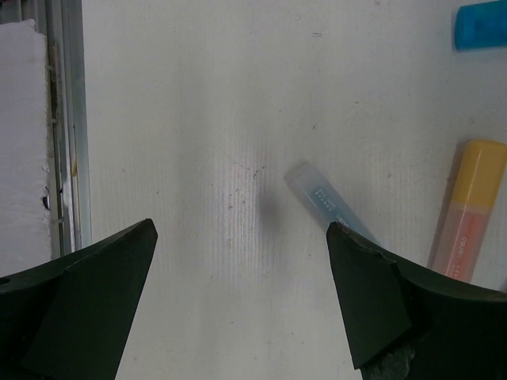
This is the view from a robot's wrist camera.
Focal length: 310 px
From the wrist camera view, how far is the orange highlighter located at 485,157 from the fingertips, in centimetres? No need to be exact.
16
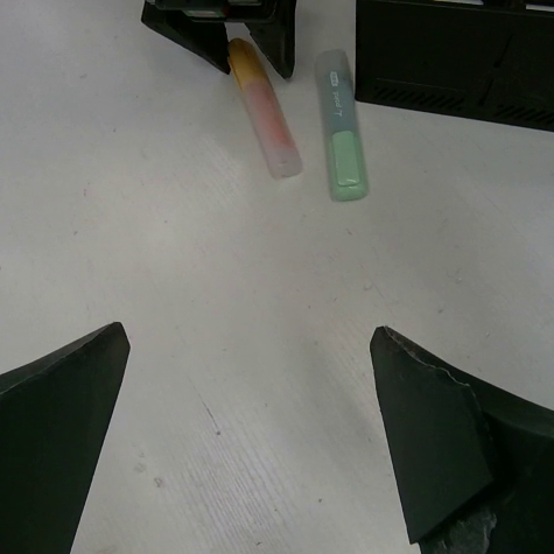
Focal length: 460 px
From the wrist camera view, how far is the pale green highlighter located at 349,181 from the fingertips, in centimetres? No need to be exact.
18
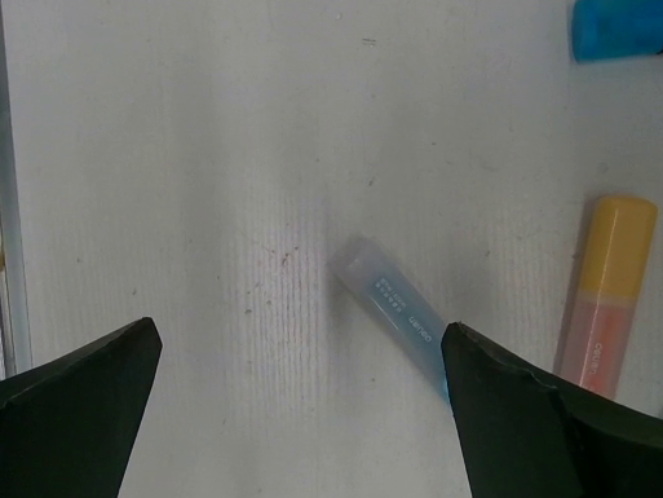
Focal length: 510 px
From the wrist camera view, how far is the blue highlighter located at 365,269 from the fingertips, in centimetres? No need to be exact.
10
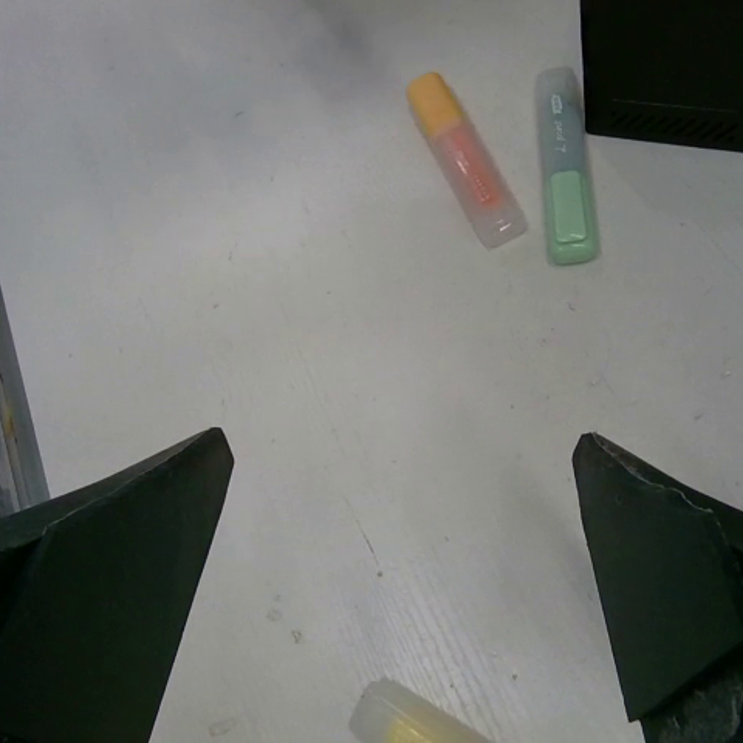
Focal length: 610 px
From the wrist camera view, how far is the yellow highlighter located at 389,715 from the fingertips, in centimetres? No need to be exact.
16
